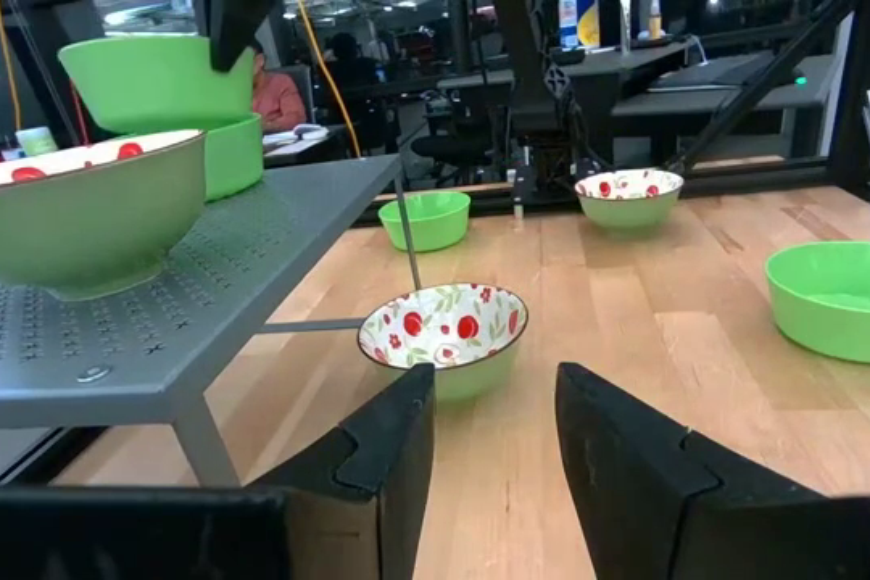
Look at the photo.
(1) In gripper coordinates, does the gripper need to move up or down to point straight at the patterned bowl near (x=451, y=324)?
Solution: down
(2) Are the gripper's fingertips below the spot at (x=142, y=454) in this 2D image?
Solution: no
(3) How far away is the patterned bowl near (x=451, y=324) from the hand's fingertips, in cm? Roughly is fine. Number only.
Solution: 32
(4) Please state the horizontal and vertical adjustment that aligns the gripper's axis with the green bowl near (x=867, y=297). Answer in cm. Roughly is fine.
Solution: right by 32, down by 9
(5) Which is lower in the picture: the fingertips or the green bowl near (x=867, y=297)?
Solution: the fingertips
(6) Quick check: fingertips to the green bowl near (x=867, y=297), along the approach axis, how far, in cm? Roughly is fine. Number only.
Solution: 29
